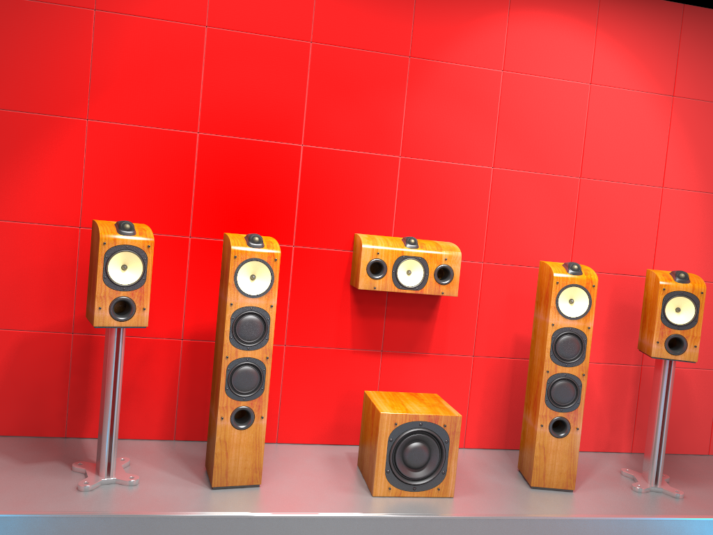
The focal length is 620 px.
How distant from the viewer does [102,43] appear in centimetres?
284

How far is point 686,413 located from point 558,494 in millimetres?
1239

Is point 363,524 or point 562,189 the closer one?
point 363,524

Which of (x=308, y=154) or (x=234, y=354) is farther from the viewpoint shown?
(x=308, y=154)

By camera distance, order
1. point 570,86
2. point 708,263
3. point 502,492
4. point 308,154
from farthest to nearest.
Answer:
point 708,263, point 570,86, point 308,154, point 502,492

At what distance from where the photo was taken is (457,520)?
247cm

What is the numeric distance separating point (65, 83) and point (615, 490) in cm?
318

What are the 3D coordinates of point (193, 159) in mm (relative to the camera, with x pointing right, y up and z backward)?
(-780, 517, -2951)

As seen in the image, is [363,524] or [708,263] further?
[708,263]

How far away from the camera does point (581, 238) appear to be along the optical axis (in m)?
3.34

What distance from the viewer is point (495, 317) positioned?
129 inches

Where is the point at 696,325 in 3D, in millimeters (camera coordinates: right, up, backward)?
(1572, -269, -2855)

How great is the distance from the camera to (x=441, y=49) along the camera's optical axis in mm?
3134

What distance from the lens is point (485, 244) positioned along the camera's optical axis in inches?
128

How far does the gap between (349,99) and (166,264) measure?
1208mm

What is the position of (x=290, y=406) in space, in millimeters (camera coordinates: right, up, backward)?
(-332, -701, -3118)

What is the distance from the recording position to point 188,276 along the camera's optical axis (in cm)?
298

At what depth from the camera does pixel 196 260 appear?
299 cm

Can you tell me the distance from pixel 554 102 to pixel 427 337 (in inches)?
55.6

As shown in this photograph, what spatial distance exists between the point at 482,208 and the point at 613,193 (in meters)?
0.76

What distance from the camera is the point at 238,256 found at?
2469mm

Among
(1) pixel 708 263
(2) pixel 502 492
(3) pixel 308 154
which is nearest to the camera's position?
(2) pixel 502 492

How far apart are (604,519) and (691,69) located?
2430 mm
